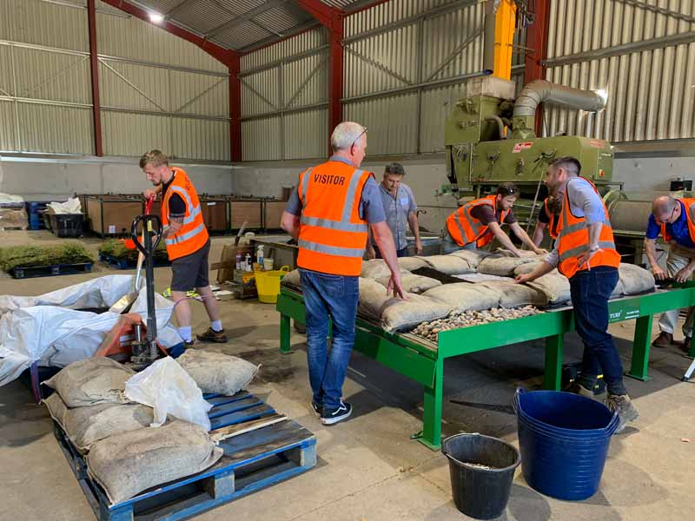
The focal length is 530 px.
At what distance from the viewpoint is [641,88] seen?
8.20 m

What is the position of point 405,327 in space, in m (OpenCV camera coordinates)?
(0.37, 0.43, 3.35)

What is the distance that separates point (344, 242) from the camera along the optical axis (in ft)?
10.2

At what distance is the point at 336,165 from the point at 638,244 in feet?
16.4

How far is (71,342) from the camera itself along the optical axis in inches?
141

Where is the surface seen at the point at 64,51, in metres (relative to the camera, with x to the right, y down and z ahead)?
(-8.36, -6.18, 15.55)

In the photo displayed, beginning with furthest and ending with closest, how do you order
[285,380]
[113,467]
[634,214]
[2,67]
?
[2,67] → [634,214] → [285,380] → [113,467]

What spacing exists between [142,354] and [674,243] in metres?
4.69

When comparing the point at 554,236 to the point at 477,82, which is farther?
the point at 477,82

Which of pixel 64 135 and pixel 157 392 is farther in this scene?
pixel 64 135

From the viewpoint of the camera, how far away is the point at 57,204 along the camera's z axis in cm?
1260

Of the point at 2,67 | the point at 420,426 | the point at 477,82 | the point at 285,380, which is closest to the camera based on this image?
the point at 420,426

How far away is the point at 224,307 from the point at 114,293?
7.34 ft

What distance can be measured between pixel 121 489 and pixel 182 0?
16497mm

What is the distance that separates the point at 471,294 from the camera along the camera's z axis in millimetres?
3619

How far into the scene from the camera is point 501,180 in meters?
7.62

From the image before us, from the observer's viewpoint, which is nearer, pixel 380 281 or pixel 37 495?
pixel 37 495

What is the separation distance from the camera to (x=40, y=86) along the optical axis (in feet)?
50.8

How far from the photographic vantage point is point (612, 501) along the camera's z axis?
2.66 meters

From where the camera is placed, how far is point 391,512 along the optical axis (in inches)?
100

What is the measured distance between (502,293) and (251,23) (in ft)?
48.9

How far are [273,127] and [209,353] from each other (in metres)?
14.8

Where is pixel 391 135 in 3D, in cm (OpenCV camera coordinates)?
(108, -307, 1293)
